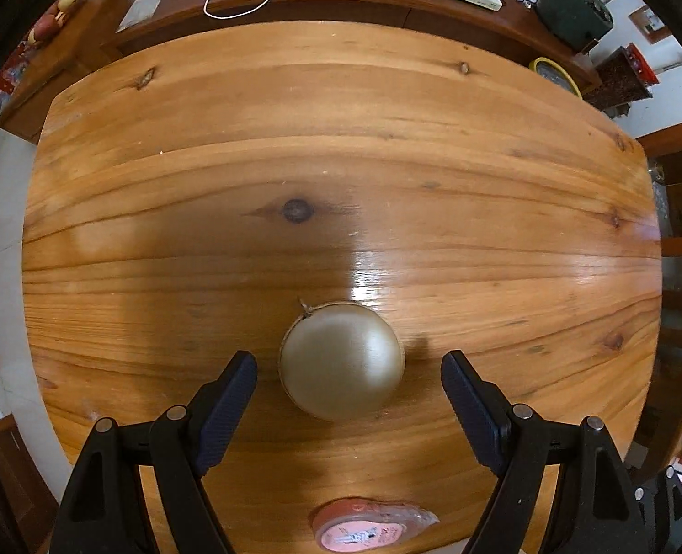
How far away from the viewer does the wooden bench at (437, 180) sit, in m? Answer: about 0.13 metres
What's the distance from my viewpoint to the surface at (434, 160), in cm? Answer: about 13 centimetres
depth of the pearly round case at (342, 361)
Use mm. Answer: about 105 millimetres
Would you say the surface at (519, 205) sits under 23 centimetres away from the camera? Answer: yes
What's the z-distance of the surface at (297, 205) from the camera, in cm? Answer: about 12 centimetres
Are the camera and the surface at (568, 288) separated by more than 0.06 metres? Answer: yes
